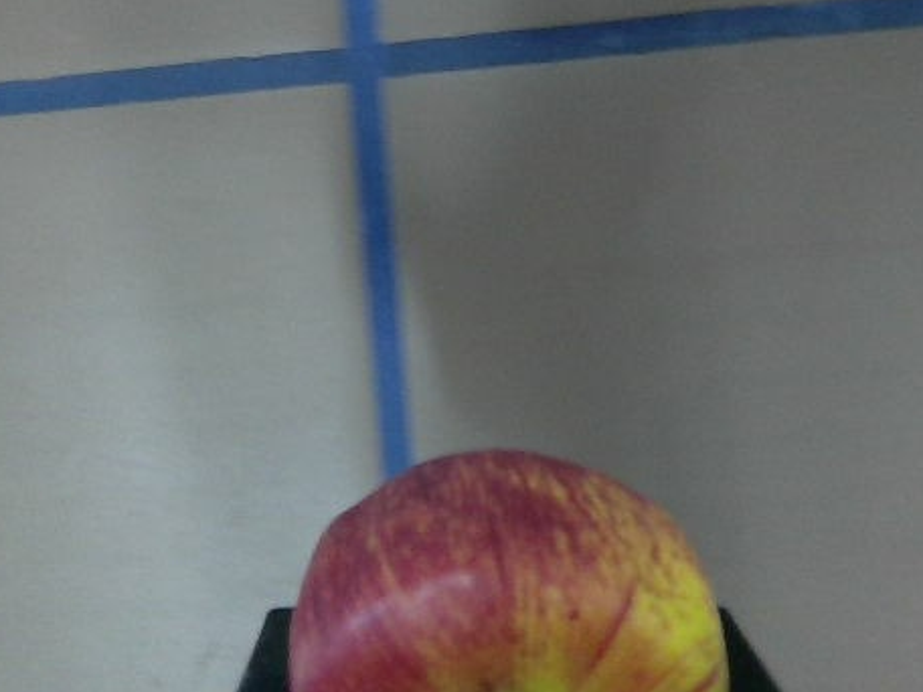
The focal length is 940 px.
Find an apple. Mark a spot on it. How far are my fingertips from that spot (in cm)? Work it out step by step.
Where the fingertips would meet: at (504, 645), depth ≈ 16.0 cm
Apple: at (505, 618), depth ≈ 12.2 cm
Ahead = object depth − fingertip depth = 12.2 − 16.0 = -3.8 cm
Right of the fingertips ≈ -0.3 cm
Down from the fingertips ≈ -1.8 cm
Total distance = √(ahead² + right² + down²) = √((-3.8)² + (-0.3)² + (-1.8)²) = 4.2 cm
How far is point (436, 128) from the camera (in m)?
0.278
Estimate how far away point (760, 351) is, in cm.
29.0
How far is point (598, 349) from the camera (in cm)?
29.0
